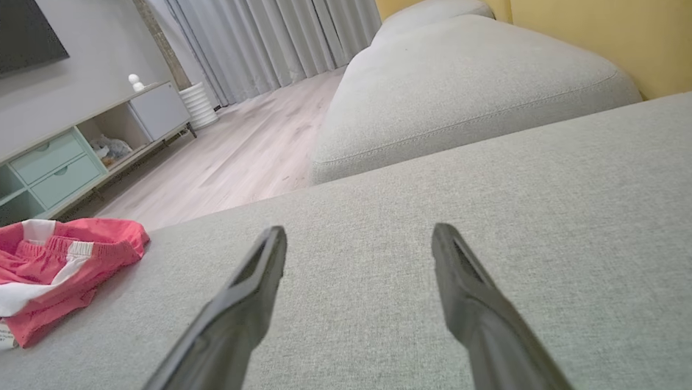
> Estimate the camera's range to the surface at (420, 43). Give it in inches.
41.2 in
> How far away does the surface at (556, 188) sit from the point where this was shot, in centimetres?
27.0 cm
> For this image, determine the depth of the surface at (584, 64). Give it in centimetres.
57.7 cm
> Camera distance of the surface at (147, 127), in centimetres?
262.0 cm
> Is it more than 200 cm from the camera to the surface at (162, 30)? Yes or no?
yes
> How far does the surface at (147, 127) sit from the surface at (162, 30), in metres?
1.273 m
